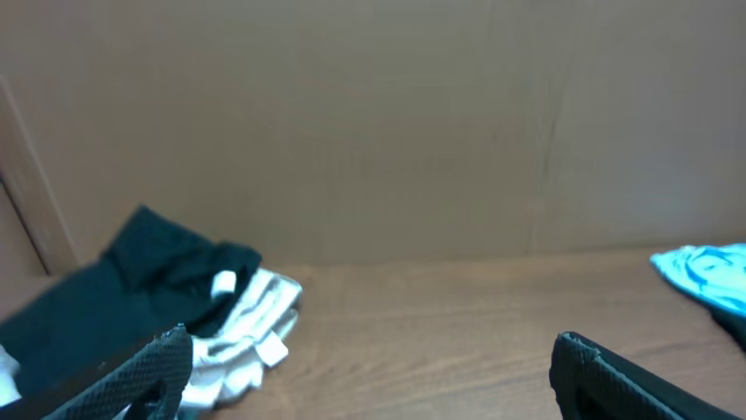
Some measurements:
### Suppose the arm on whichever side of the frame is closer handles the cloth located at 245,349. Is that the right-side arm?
no

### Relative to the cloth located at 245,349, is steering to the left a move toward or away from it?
toward

